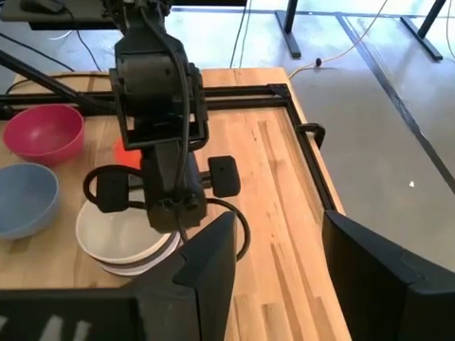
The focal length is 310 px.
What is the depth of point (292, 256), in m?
0.62
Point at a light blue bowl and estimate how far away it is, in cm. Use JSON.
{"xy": [9, 204], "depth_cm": 58.8}
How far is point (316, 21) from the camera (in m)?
3.18
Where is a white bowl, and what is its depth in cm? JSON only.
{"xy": [117, 236], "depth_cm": 48.1}
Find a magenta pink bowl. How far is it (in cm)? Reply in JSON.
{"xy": [45, 131], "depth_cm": 69.0}
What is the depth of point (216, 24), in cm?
290.3
